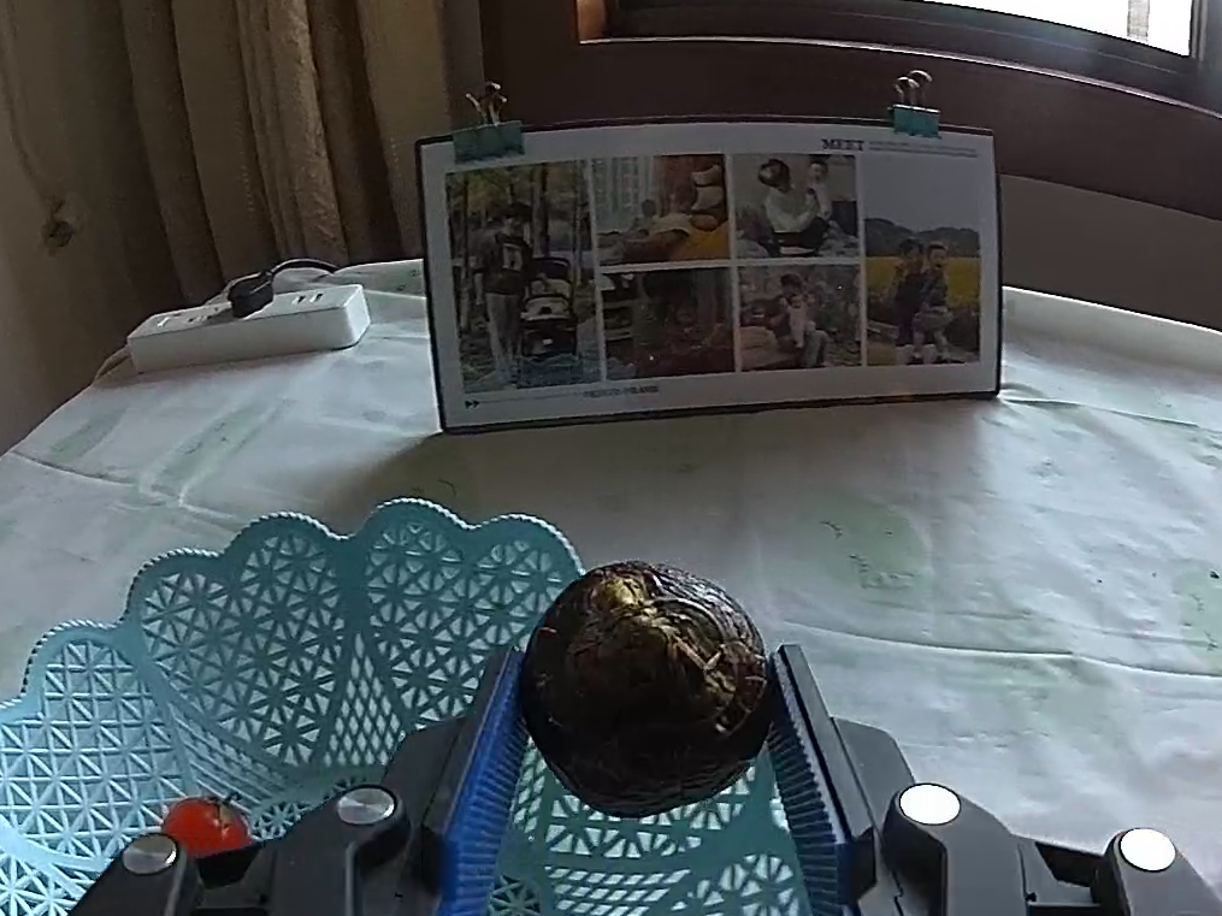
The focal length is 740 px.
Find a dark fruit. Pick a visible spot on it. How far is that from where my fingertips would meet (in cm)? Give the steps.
Where the fingertips would meet: pixel (641, 677), depth ≈ 13.1 cm
Dark fruit: pixel (647, 684), depth ≈ 10.2 cm
Forward = object depth − fingertip depth = 10.2 − 13.1 = -2.9 cm
Right of the fingertips ≈ 0.1 cm
Down from the fingertips ≈ -0.6 cm
Straight-line distance = √(forward² + right² + down²) = √((-2.9)² + 0.1² + (-0.6)²) = 3.0 cm
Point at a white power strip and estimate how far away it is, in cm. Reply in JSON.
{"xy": [247, 323], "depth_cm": 43.6}
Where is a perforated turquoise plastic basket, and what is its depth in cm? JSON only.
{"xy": [265, 621], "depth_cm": 20.4}
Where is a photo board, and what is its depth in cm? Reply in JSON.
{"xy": [716, 272], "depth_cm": 34.1}
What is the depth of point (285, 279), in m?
0.49
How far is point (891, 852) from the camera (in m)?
0.07
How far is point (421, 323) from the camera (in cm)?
47.3
